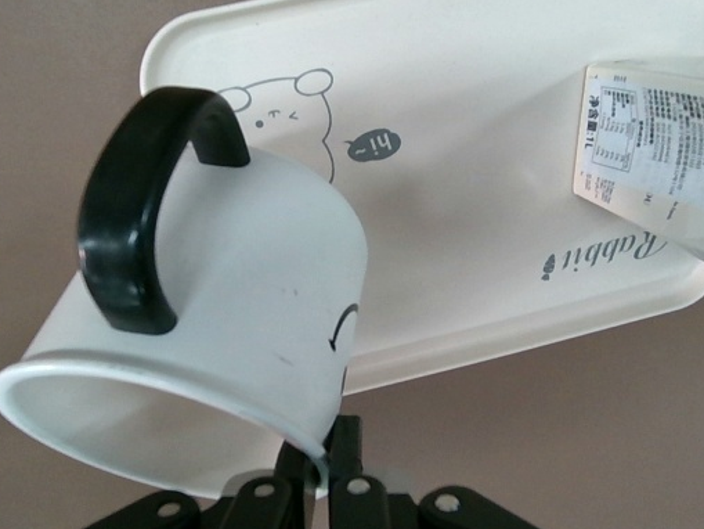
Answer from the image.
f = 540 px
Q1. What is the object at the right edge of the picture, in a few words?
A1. A small box with a printed label

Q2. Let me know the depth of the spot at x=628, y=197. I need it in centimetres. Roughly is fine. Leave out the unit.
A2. 26

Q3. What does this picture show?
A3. A black gripper holds the rim of a white mug with a black handle, above a brown surface with a white tray decorated with a cartoon animal and a small labelled box.

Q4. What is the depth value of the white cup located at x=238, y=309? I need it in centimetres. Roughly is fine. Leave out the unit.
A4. 12

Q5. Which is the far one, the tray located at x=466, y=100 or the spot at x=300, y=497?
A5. tray located at x=466, y=100

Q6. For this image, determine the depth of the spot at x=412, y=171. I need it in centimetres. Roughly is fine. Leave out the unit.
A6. 28

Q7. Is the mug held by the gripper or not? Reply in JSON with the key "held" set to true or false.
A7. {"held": true}

